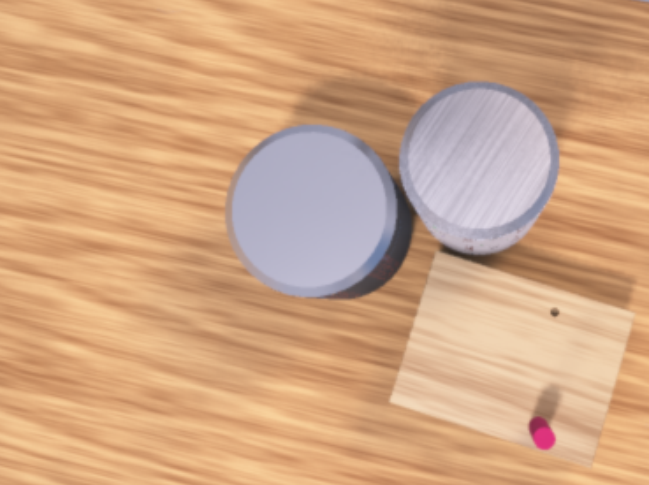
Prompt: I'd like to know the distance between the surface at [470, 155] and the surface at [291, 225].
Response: 8.2 cm

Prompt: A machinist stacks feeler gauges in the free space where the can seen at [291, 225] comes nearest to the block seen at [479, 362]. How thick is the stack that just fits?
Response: 1.6 cm

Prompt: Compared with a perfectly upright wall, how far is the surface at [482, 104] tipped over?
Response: 90°

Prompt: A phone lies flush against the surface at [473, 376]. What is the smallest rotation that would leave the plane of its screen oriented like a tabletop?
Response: 0°

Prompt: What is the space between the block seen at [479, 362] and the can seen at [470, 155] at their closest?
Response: 0.5 cm

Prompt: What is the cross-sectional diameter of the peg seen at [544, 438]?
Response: 0.9 cm

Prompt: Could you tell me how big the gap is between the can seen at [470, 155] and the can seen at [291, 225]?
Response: 0.4 cm

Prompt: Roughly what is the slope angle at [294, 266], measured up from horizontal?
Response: 0°

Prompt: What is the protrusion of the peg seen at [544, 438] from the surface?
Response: 4.4 cm

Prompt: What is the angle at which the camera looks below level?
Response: 81°

